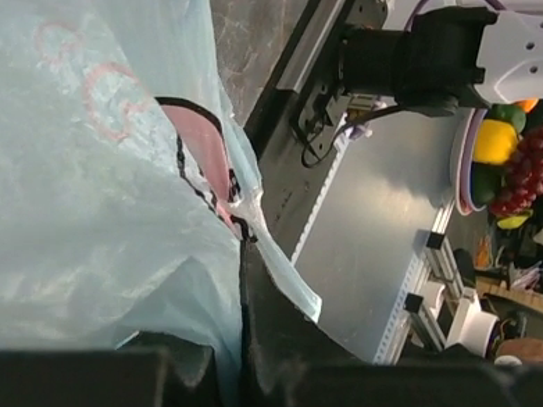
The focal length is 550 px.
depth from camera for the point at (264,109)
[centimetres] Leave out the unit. 46
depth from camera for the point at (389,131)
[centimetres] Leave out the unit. 69
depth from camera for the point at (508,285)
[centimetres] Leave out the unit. 390
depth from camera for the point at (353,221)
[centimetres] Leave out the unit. 66
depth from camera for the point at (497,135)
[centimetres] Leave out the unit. 88
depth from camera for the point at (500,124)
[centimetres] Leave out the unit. 89
